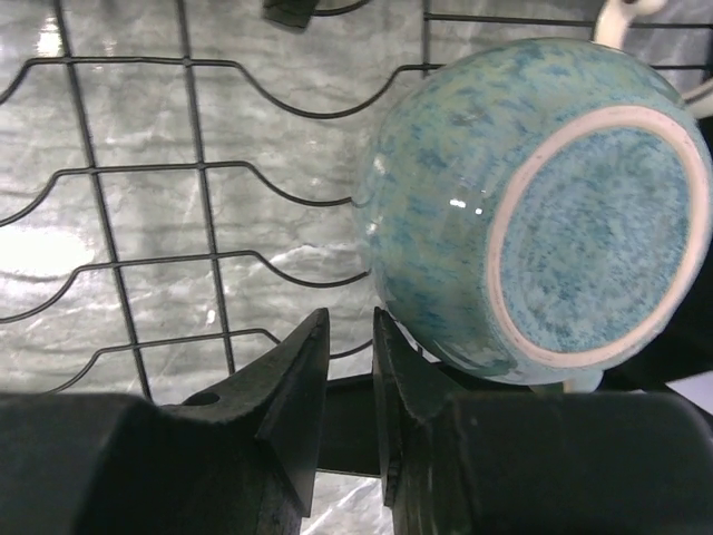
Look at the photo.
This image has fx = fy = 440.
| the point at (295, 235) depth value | 0.21 m |
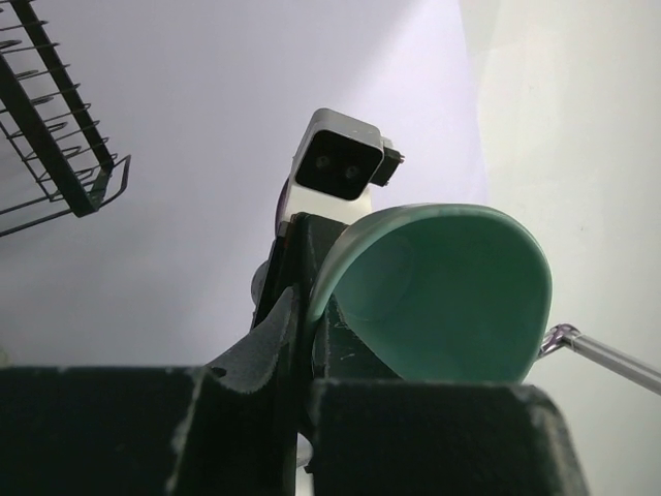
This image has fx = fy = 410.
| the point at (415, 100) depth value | 0.71 m |
